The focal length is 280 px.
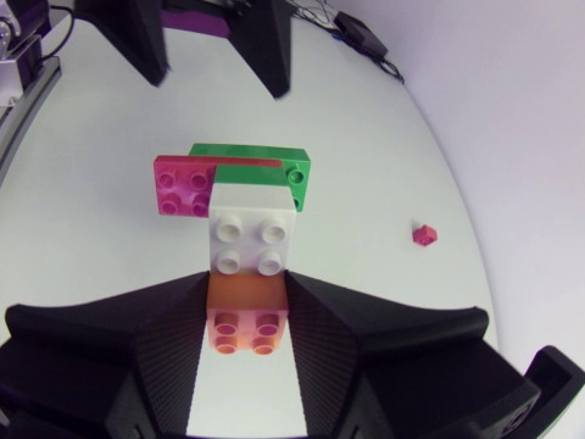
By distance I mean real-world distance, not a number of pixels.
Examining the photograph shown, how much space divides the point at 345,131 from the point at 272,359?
399 millimetres

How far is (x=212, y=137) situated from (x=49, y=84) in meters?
0.27

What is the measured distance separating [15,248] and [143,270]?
14.6 cm

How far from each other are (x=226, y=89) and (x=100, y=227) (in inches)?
11.48

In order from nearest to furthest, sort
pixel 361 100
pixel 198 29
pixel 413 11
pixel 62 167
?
pixel 62 167 → pixel 198 29 → pixel 361 100 → pixel 413 11

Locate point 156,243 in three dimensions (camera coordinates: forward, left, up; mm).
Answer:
(252, 134, -25)

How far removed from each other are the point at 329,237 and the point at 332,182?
9.2cm

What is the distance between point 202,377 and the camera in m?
0.22

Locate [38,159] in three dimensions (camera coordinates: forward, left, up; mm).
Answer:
(215, 291, 68)

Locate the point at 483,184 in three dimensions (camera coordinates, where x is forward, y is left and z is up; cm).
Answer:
(57.2, -48.3, 7.7)

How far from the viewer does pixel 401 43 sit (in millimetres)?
810

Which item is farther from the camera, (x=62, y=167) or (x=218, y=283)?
(x=62, y=167)

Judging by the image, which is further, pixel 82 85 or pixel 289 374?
pixel 82 85

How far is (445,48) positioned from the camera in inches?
25.15

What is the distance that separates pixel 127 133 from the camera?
288 millimetres

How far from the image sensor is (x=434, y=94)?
70.7cm

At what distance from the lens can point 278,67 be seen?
14.1cm

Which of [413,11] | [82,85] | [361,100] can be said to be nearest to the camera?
[82,85]

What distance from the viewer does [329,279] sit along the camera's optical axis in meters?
0.33

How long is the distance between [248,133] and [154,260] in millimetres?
221

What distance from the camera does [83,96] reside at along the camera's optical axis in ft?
0.91

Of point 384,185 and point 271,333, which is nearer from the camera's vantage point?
point 271,333

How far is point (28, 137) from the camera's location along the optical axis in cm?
21.6
